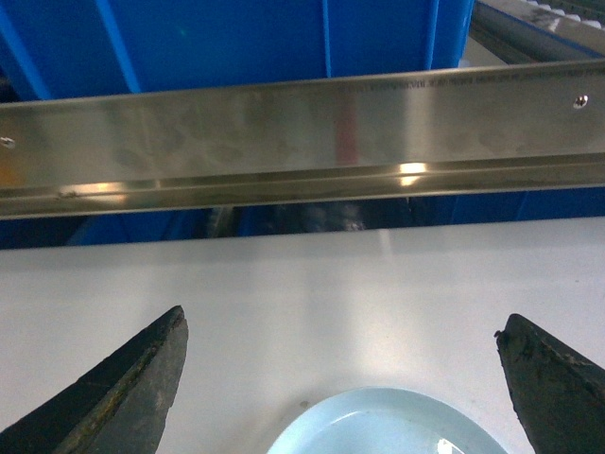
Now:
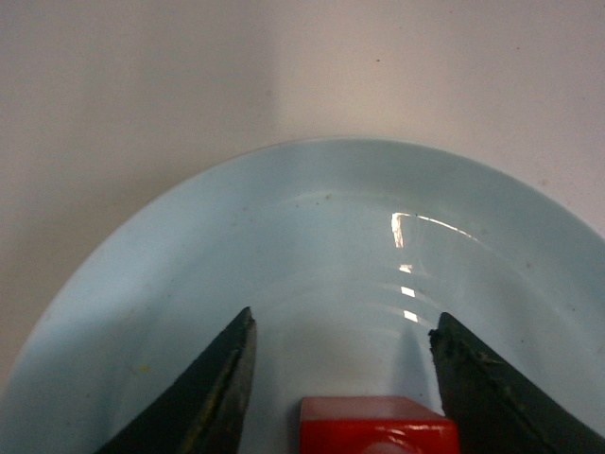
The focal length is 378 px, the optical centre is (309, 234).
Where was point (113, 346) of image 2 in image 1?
out of view
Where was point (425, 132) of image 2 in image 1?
[416, 378]
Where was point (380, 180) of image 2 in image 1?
[394, 409]
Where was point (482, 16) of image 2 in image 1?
[442, 307]
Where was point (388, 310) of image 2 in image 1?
out of view
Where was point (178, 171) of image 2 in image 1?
[295, 402]
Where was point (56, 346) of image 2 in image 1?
out of view
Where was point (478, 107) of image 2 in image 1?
[443, 362]
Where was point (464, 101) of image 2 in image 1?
[436, 359]
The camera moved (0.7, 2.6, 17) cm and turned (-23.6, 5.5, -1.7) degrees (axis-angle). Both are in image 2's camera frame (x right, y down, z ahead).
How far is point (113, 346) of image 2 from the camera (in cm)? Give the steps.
In image 1: out of view, so can't triangulate
Depth: about 11.0 cm
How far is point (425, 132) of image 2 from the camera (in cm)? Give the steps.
In image 1: (416, 378)
Lens distortion: small
With the camera's turn undone = (416, 378) rotated by (23.6, -5.5, 1.7) degrees = (370, 217)
Shift in y = 217 - 132 = 85 px
Pixels from centre = 217 - 234 = -17 px
Depth = (focal length * move down - pixels from centre * move ahead) / shift = (378 * 2.6 - (-17) * 17) / 85 = (982.8 - (-289)) / 85 = 1271.8 / 85 = 15.0 cm
